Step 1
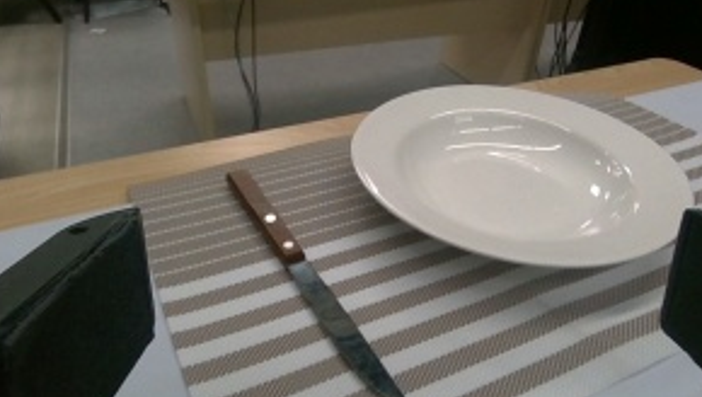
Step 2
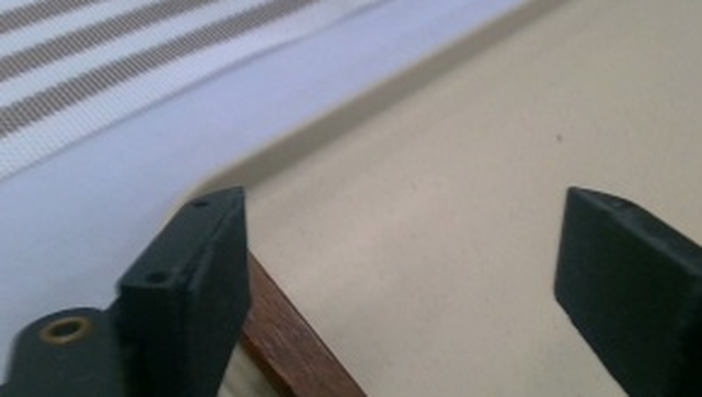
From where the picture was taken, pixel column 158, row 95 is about 0.18m away.
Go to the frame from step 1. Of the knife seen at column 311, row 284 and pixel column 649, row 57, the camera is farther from pixel column 649, row 57.
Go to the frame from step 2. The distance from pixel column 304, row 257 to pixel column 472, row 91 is 0.10m.
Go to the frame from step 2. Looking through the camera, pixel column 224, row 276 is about 0.08m away.
